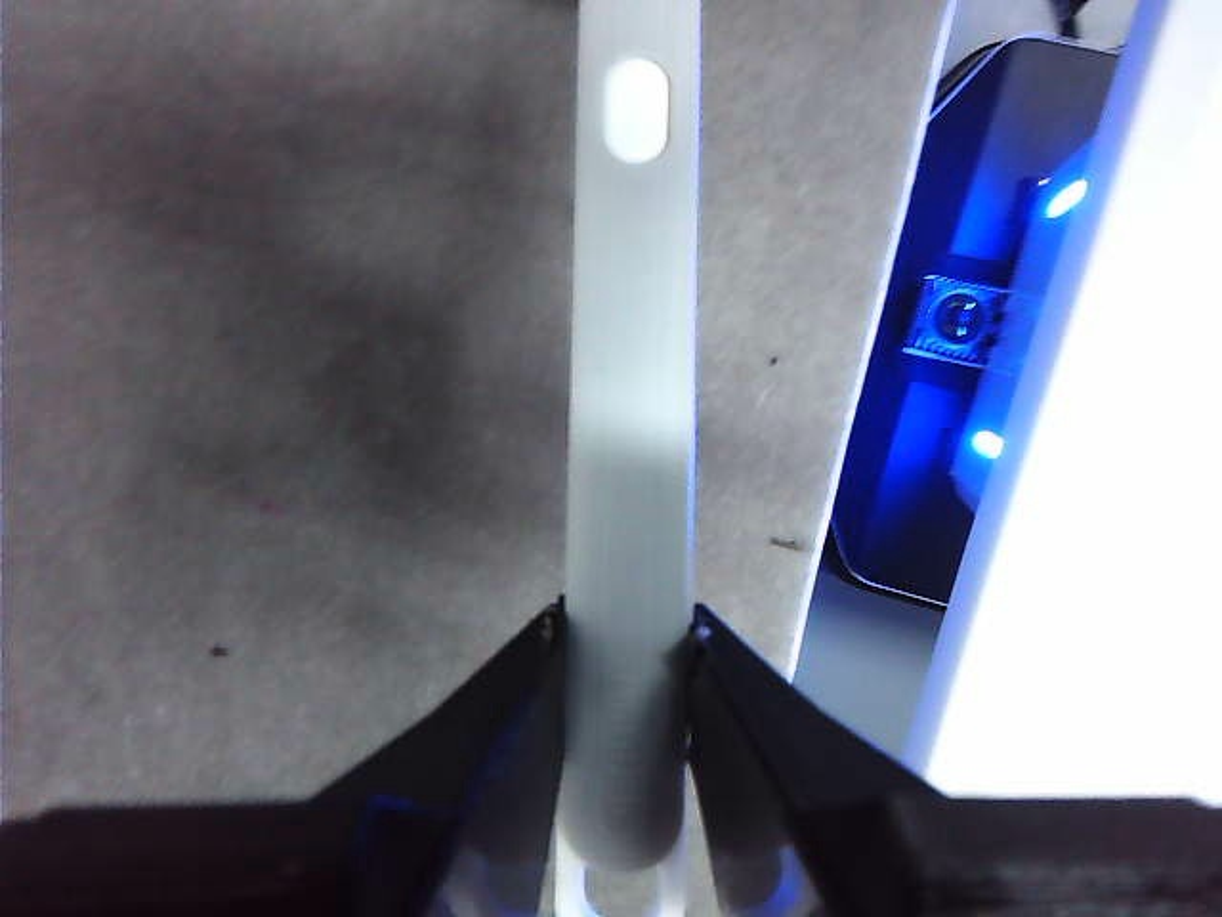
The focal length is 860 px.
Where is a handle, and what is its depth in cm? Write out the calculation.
Location: (631, 383)
Opposite edges: (569, 455), (693, 458)
Span in pixels = sqrt((693 - 569)^2 + (458 - 455)^2) = 124 px
Physical span: about 1.7 cm
Depth = focal length * physical span / span in pixels = 860 * 1.7 / 124 = 11.8 cm
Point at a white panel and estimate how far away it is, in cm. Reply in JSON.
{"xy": [1089, 575], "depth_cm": 21.7}
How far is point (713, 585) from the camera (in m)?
0.227
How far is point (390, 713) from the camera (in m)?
0.242
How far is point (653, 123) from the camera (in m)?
0.116
